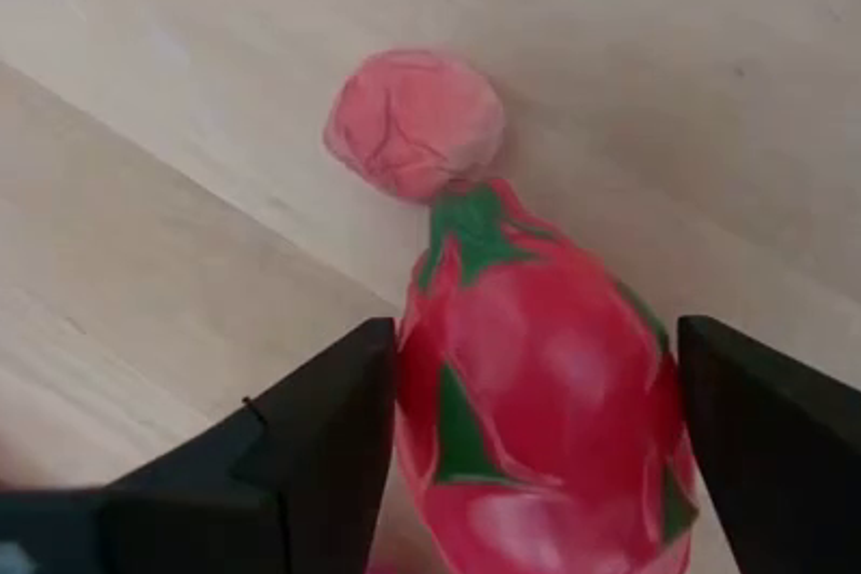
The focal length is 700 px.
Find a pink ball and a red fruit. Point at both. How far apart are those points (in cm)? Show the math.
Pink ball: pixel (415, 124), depth: about 11.3 cm
Red fruit: pixel (544, 452), depth: about 9.1 cm
Gap across the image: about 4.9 cm
Depth gap = 11.3 - 9.1 = 2.2 cm
Total distance = sqrt(gap across the image^2 + depth gap^2) = sqrt(4.9^2 + 2.2^2) = 5.4 cm
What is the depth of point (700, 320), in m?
0.103
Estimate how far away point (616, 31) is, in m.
0.125
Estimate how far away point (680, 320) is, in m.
0.105
